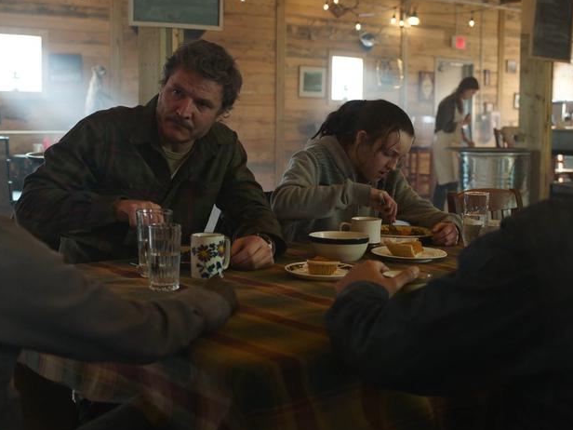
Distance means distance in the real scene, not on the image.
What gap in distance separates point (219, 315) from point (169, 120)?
1.26 m

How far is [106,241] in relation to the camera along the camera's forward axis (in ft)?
7.81

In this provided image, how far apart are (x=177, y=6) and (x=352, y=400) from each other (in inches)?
103

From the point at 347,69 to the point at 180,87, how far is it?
8197 mm

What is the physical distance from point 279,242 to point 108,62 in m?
6.62

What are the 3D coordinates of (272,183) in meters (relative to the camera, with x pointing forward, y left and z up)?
(9.81, 0.20, 0.43)

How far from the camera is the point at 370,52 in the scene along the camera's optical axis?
1060 cm

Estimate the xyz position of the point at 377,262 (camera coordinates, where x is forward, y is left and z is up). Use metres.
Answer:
(1.53, -0.19, -0.10)

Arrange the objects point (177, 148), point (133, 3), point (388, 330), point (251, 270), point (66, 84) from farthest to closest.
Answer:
point (66, 84)
point (133, 3)
point (177, 148)
point (251, 270)
point (388, 330)

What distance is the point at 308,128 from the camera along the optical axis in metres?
10.1

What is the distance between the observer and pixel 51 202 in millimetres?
2229

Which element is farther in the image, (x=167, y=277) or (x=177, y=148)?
(x=177, y=148)

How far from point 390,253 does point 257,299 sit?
0.69 m

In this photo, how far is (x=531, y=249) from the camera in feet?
3.28

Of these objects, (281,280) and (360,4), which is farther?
(360,4)

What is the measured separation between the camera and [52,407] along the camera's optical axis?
5.95 ft

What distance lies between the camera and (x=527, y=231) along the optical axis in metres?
1.02

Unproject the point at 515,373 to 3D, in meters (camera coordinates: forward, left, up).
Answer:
(1.05, -0.33, -0.23)

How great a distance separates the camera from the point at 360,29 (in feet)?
34.0

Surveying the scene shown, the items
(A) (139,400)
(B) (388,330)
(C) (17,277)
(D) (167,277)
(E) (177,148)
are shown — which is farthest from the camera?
(E) (177,148)

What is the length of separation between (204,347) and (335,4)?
935 cm

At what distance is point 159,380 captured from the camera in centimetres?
132

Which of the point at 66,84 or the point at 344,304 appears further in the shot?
the point at 66,84
